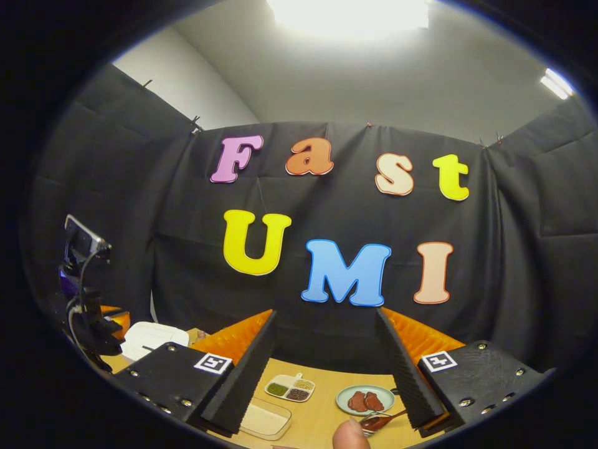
In this photo, does pixel (313, 196) lie less than 200 cm from the point the shot was taken from? (Y/N) -> Y
In this photo, does pixel (233, 194) lie less than 70 cm from the point the shot was taken from? (Y/N) -> N
In this photo, does pixel (461, 144) lie less than 59 cm from the point the shot was taken from? (Y/N) -> N
In this photo, does pixel (260, 112) lie less than 160 cm from the point the shot was taken from? (Y/N) -> N
In this photo, does pixel (172, 231) lie less than 200 cm from the point the shot was taken from? (Y/N) -> Y
